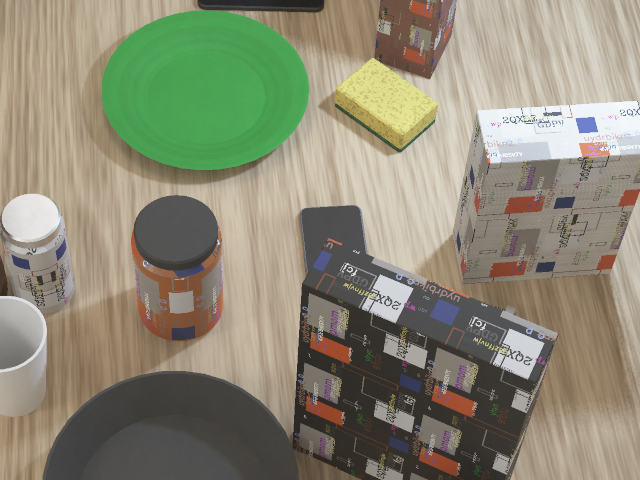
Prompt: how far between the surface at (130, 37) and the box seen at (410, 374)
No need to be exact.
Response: 0.7 m

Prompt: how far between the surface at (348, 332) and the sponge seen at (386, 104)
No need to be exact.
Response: 0.5 m

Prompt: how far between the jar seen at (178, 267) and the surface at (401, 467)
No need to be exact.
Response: 0.3 m

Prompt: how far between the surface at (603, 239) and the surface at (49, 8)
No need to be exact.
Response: 0.7 m

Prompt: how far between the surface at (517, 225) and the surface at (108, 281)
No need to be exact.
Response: 0.4 m

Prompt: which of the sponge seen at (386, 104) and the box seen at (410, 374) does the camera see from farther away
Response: the sponge

